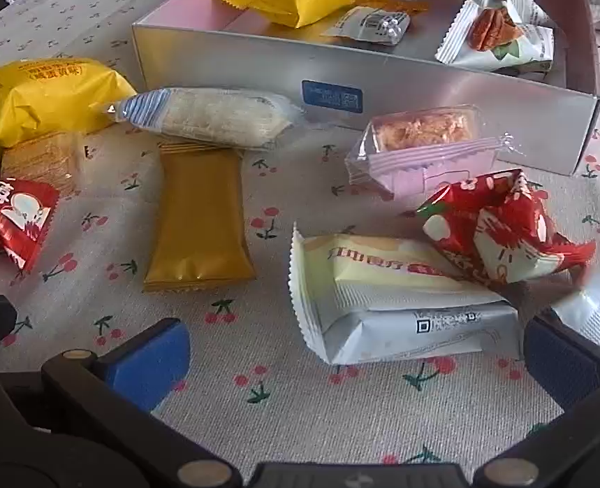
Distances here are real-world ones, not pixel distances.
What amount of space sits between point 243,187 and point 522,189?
4.87 inches

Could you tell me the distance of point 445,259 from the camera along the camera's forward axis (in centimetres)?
16.7

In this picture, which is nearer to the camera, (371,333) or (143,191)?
(371,333)

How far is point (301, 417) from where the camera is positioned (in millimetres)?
154

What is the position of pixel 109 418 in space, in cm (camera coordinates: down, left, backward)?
(2.7, 2.9, -7.2)

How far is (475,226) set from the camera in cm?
16.0

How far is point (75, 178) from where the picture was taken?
25.0cm

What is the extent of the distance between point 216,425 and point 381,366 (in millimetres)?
56

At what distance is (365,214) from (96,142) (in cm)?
16.3

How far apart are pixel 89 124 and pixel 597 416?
0.936 ft

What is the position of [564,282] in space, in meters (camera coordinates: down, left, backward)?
(0.014, -0.084, -0.151)

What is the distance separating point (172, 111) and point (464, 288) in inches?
6.56

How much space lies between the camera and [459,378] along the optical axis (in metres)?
0.158

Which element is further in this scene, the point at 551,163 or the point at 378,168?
the point at 551,163

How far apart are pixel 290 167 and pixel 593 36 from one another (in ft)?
0.583

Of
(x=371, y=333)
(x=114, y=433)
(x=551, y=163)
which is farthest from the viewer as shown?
(x=551, y=163)

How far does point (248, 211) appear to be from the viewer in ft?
0.720

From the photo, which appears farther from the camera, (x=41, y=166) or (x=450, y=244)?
(x=41, y=166)

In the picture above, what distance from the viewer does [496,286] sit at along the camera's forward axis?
0.518 feet

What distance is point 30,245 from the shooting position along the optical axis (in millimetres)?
210

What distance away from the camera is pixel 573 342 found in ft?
0.319

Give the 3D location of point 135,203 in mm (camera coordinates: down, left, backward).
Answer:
(-18, 75, -229)

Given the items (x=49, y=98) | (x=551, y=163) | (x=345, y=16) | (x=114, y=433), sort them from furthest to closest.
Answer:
1. (x=345, y=16)
2. (x=49, y=98)
3. (x=551, y=163)
4. (x=114, y=433)
